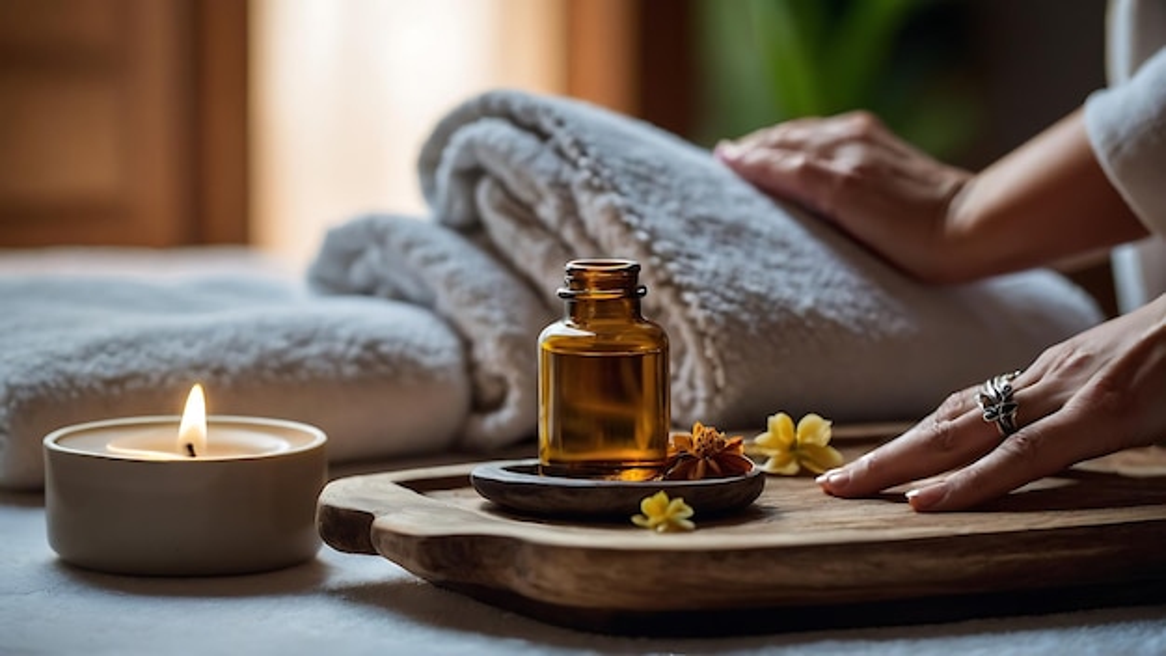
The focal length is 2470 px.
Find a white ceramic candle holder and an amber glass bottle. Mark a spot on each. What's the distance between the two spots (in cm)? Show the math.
White ceramic candle holder: pixel (183, 494), depth: about 89.3 cm
Amber glass bottle: pixel (602, 379), depth: about 90.9 cm
Gap across the image: about 15.7 cm
Depth gap = 90.9 - 89.3 = 1.6 cm
Distance = sqrt(gap across the image^2 + depth gap^2) = sqrt(15.7^2 + 1.6^2) = 15.8 cm
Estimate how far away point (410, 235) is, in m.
1.181
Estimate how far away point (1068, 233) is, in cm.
121.8
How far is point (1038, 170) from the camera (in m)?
1.211
